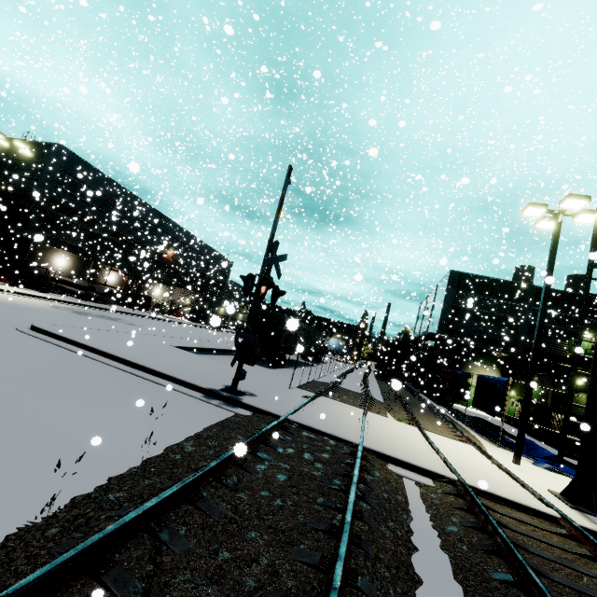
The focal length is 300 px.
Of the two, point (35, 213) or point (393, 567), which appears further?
point (35, 213)

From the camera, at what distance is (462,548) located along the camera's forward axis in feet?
15.3

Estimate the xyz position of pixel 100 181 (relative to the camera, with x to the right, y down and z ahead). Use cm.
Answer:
(-2411, -1424, 3631)

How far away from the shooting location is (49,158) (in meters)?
31.3

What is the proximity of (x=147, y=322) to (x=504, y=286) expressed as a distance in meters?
38.8

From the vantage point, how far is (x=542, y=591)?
12.2 feet

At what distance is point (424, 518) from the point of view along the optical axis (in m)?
5.40

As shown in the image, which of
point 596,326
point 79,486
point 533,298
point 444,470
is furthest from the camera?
point 533,298

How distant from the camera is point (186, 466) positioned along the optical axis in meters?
4.66

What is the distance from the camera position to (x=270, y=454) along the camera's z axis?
19.6 feet

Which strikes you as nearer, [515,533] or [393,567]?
[393,567]

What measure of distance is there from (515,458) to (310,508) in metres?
10.1

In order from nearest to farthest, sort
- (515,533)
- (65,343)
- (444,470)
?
1. (515,533)
2. (444,470)
3. (65,343)

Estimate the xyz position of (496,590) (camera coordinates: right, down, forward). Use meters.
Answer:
(2.56, 3.76, 3.85)

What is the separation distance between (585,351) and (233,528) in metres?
38.3

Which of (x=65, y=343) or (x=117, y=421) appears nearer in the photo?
(x=117, y=421)

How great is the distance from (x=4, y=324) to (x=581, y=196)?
21.8m

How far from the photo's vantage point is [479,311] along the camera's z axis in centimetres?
3456

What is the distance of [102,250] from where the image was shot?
3838cm

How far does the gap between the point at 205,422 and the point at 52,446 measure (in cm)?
312

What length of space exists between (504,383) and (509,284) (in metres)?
25.5

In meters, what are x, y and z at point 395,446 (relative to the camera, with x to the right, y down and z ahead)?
(2.80, 4.25, 8.59)

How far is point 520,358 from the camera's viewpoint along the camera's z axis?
3152cm
